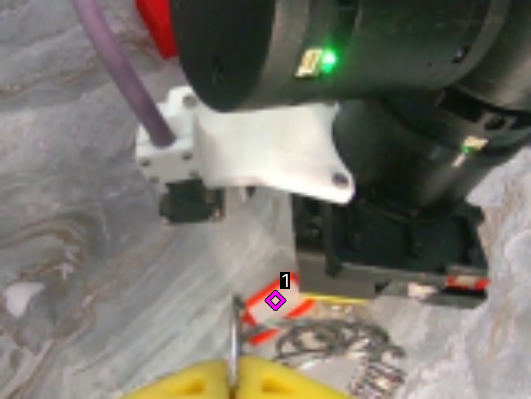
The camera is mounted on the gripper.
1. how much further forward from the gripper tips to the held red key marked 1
16.5 centimeters.
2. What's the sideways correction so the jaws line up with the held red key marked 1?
Right: 2.5 centimeters.
